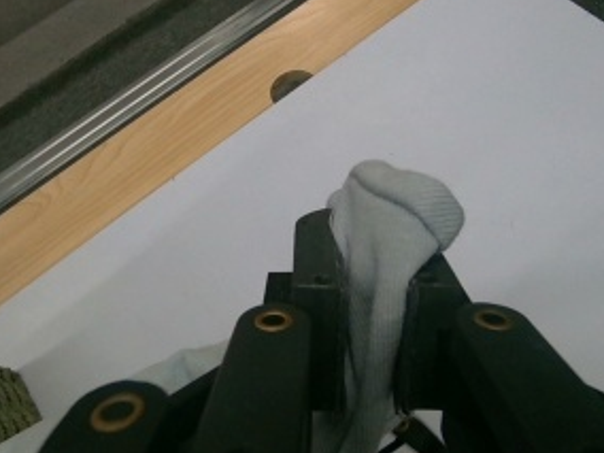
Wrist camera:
[request] Checking: how far is the point at (x=135, y=28) from my camera right now?
[reply] About 133.8 cm
[request] How far is the cloth at (x=392, y=222) from where the picture was taken?
[reply] About 9.3 cm
[request] which is deeper the point at (x=456, y=262) or the point at (x=237, y=139)
[reply] The point at (x=237, y=139)
[request] 6 cm — is the point at (x=317, y=220) closer than that to the camera?
[reply] No
[request] the point at (x=368, y=94) further than 60 cm from cam
[reply] No
